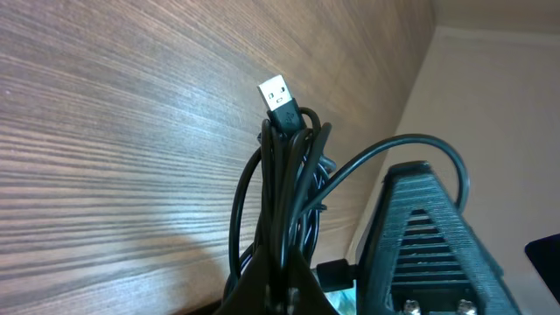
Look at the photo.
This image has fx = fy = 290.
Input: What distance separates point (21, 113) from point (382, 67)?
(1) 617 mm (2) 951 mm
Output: 1
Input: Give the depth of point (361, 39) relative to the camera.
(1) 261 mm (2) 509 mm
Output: 2
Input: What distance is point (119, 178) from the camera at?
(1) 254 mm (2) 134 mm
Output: 1
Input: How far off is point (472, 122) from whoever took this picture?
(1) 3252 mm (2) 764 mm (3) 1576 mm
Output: 2
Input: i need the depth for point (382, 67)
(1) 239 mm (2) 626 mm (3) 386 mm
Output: 2
